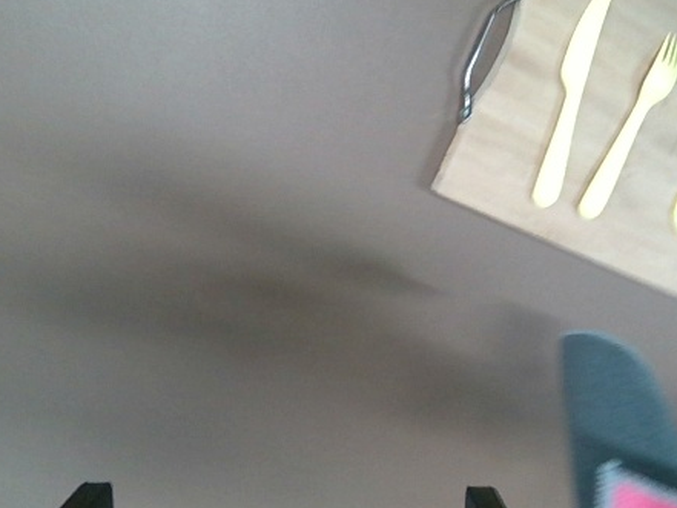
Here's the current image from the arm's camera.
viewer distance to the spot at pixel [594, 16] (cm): 49.9
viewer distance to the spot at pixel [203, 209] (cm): 47.8
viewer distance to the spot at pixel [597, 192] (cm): 55.2
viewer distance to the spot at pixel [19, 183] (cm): 44.1
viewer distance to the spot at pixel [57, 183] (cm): 44.7
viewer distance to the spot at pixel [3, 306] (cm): 46.6
